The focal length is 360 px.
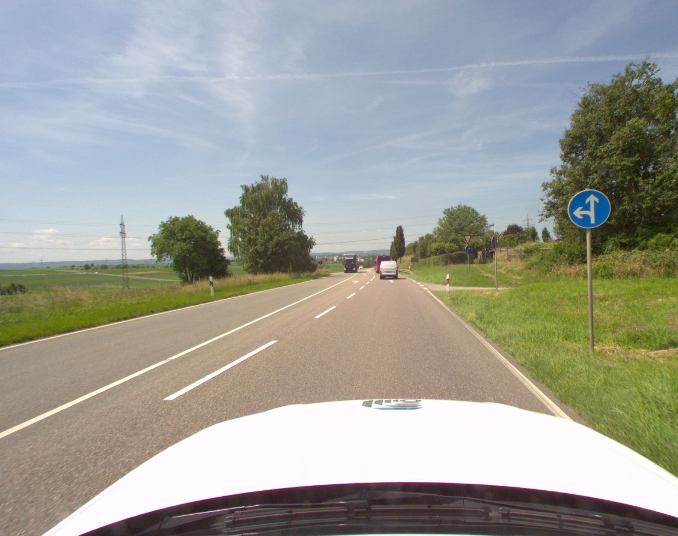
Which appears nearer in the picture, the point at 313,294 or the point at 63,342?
the point at 63,342

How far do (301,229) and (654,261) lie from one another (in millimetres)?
45107

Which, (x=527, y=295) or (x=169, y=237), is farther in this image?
(x=169, y=237)

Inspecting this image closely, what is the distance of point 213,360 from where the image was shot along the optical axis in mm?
6364

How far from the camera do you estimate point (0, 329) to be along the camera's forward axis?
980cm

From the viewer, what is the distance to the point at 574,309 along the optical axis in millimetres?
9036

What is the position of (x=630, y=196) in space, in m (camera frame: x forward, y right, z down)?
(20.37, 18.17, -4.39)

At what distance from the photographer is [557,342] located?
5.98 m

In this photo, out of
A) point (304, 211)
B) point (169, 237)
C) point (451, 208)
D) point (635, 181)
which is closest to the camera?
point (635, 181)

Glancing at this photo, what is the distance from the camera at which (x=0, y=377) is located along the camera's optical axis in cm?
613

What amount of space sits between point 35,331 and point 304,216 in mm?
46736

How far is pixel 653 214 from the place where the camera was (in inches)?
711

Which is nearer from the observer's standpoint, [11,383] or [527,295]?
[11,383]

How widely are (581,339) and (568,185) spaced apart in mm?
19521

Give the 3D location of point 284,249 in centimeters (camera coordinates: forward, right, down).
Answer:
(4483, -622, -224)

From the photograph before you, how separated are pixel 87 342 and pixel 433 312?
8.79 m

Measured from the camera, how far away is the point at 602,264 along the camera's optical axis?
665 inches

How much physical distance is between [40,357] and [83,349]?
0.65m

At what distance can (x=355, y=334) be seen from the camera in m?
8.12

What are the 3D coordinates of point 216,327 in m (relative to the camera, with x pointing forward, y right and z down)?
(9.99, -3.10, 1.52)

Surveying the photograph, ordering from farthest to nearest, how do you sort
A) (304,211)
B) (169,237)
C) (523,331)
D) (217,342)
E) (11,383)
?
(169,237) → (304,211) → (217,342) → (523,331) → (11,383)

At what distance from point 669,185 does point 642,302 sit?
44.7 ft

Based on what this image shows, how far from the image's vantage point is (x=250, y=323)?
1027cm
